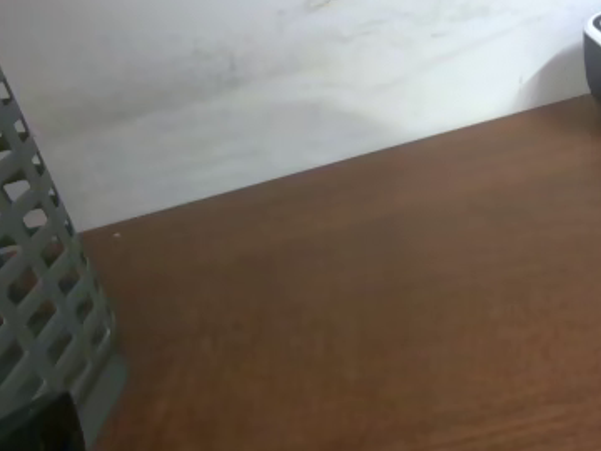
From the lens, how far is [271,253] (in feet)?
1.67

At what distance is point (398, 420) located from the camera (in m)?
0.30

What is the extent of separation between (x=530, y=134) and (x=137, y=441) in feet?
1.47

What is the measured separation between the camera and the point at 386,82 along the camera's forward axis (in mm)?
587

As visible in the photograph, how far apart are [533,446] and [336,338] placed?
0.15 m

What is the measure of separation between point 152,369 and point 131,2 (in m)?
0.38

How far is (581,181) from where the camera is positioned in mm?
431

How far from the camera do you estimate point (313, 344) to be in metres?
0.38

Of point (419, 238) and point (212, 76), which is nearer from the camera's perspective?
point (419, 238)

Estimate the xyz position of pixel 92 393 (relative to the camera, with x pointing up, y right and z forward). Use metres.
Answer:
(-0.111, -0.136, 0.372)

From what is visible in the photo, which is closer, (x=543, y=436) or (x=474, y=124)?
(x=543, y=436)

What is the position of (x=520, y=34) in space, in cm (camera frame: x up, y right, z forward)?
(19.9, 22.9, 54.5)

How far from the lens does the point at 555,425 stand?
0.26m

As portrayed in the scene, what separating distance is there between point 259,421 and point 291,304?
11.1 cm

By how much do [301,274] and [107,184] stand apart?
0.34 m

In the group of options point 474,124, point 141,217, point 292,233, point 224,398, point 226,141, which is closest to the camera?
point 224,398

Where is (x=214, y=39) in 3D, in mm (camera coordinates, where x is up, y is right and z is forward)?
(197, -90, 584)

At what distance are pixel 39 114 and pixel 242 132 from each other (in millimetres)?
234

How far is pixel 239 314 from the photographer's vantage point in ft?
1.44

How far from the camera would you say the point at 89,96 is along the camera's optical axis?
2.070 ft

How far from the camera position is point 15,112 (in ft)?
1.11

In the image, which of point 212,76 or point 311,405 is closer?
point 311,405

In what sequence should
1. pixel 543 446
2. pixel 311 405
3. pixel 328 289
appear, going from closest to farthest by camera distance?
pixel 543 446
pixel 311 405
pixel 328 289
